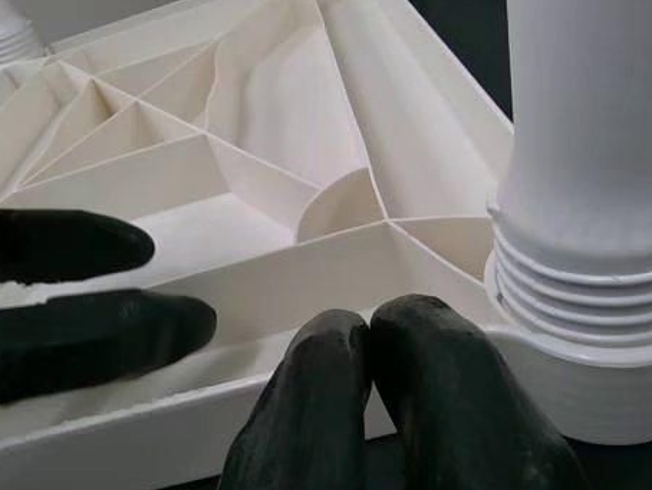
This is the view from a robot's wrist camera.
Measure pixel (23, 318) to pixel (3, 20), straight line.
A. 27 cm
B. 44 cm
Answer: B
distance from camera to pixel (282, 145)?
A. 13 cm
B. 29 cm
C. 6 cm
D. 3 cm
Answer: B
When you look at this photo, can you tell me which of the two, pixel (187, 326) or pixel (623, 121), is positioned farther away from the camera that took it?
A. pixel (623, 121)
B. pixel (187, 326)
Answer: B
